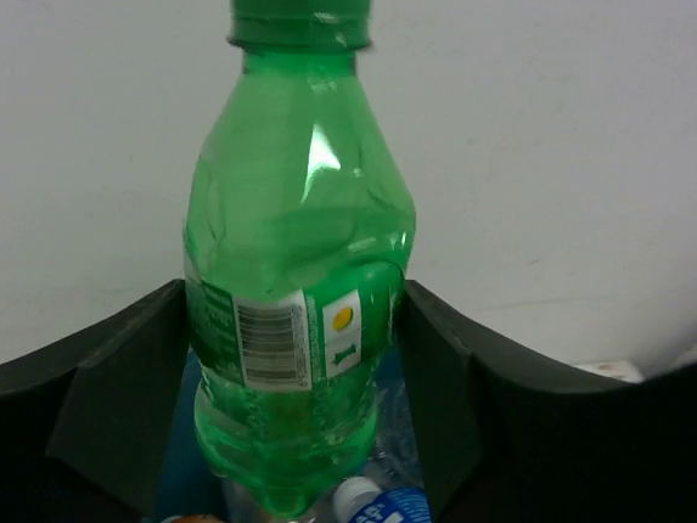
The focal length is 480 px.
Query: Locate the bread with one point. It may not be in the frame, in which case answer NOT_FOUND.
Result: NOT_FOUND
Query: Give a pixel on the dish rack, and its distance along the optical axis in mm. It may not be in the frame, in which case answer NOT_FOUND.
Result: NOT_FOUND
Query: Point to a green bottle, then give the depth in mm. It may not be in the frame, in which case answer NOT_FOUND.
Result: (296,220), 110 millimeters
